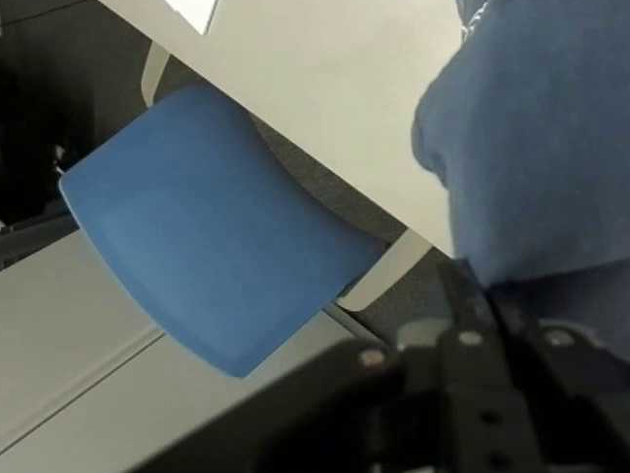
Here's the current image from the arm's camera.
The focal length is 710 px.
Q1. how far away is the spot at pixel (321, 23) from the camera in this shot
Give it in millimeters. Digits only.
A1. 855

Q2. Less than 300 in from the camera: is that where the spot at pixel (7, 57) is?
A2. Yep.

